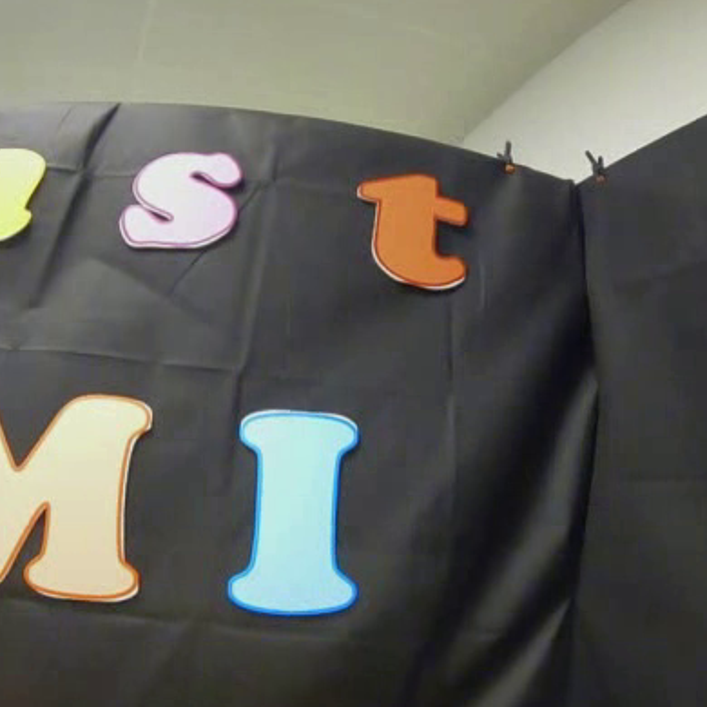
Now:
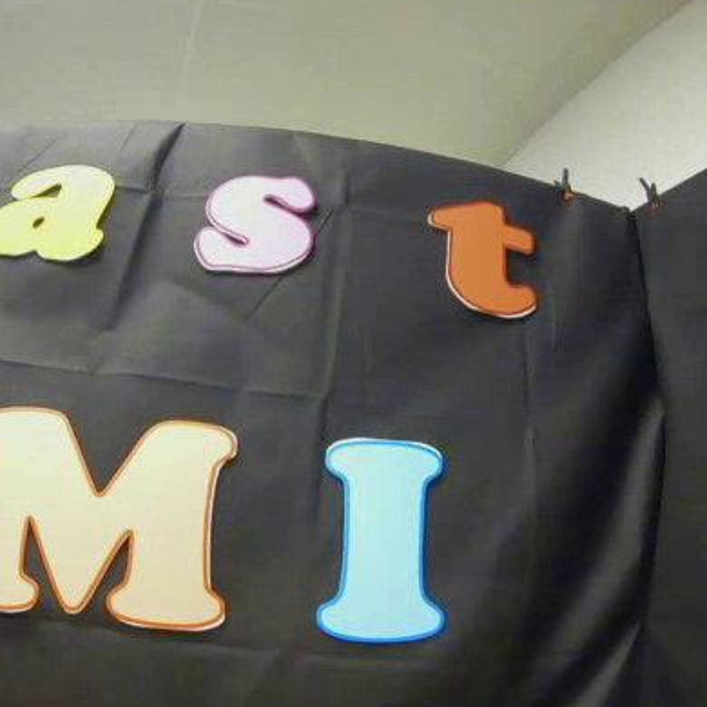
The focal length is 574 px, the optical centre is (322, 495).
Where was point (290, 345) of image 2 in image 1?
[210, 319]
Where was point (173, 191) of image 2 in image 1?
[103, 170]
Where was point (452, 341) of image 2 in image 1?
[375, 314]
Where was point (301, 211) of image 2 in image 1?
[227, 186]
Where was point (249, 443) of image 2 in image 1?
[164, 416]
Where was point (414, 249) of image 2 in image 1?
[340, 222]
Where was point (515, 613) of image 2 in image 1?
[433, 589]
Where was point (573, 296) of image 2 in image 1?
[506, 268]
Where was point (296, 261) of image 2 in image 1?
[218, 236]
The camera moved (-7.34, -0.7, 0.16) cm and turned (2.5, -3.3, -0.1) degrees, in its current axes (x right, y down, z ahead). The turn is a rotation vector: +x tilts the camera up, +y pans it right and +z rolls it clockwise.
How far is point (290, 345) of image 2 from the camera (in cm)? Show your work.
Same point in image 1: (210, 319)
Lens distortion: too large to triangulate
Depth ≈ 79.7 cm
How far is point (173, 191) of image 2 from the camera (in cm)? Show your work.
Same point in image 1: (103, 170)
Lens distortion: too large to triangulate
Depth ≈ 82.8 cm
